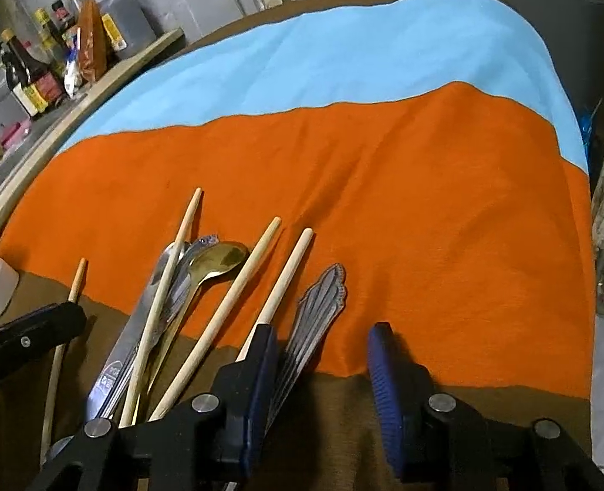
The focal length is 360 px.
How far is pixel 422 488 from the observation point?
8.2cm

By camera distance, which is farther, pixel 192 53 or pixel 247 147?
pixel 192 53

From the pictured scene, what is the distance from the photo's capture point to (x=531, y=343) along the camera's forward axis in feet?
0.325

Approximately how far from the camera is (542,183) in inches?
5.37

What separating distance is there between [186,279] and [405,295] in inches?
3.76

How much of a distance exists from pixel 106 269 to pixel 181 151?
0.322 ft

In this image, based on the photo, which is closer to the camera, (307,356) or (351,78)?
(307,356)

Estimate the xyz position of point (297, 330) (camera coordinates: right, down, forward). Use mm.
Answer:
(-2, 31, 128)

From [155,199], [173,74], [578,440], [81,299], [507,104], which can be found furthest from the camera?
[173,74]

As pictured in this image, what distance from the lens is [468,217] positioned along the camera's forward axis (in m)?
0.133

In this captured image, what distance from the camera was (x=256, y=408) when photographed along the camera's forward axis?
83mm

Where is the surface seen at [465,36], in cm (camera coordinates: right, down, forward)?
(11.1, -14.4, 19.9)

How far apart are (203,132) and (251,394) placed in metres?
0.208

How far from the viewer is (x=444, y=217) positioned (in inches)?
5.42

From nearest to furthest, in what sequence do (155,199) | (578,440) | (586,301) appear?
(578,440)
(586,301)
(155,199)

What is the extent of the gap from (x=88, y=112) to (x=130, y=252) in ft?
1.578

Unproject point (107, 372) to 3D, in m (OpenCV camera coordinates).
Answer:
(-0.088, 0.057, 0.139)

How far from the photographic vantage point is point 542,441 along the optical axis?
59 millimetres

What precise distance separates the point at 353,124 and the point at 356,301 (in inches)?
4.19

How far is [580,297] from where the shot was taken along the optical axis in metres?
0.109

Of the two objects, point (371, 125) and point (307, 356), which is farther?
point (371, 125)

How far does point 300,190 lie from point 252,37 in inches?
9.20

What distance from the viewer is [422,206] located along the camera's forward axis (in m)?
0.144
